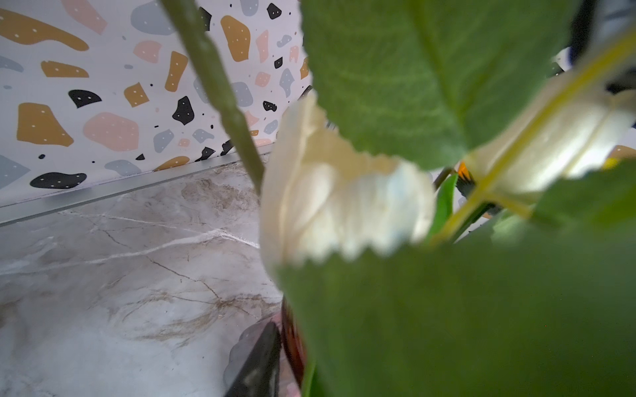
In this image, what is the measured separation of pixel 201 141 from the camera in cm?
40.1

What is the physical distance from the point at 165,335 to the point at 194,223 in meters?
0.137

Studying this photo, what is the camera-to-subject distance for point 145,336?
232 millimetres

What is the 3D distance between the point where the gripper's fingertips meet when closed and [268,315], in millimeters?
223

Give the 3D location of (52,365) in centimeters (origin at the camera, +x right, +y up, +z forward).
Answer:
(-23.3, -13.2, 19.6)

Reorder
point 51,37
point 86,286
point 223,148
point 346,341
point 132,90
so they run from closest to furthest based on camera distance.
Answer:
point 346,341 → point 51,37 → point 86,286 → point 132,90 → point 223,148

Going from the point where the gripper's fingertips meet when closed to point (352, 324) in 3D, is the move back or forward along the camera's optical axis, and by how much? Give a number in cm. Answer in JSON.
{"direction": "back", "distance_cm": 2.9}

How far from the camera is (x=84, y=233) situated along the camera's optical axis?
0.864 ft

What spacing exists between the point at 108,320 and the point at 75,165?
0.192m

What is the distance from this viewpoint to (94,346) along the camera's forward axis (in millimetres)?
213

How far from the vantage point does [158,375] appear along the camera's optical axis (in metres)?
0.219

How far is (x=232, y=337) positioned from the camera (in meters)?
0.263

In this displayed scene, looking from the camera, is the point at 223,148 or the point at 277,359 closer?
the point at 277,359

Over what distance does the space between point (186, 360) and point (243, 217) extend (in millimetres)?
190

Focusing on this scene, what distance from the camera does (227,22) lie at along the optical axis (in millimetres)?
301

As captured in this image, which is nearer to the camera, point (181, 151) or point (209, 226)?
point (209, 226)

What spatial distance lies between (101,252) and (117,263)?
0.022m

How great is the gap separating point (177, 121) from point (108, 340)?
27.7cm

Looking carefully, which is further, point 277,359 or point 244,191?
point 244,191

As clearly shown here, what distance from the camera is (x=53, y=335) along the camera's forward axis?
0.678 feet

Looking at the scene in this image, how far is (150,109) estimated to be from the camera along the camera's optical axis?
0.304 meters

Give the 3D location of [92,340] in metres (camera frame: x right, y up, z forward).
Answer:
(-0.216, -0.122, 0.215)

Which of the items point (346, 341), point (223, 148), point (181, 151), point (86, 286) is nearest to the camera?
point (346, 341)

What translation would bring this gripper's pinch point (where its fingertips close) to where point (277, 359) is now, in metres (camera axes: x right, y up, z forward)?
(-0.014, -0.004, -0.011)

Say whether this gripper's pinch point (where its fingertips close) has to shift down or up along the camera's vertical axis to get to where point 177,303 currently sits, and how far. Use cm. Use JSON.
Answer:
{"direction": "down", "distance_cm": 5.6}

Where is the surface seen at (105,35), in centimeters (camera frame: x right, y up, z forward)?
(-21.2, 16.3, 22.5)

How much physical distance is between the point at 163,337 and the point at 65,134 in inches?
9.64
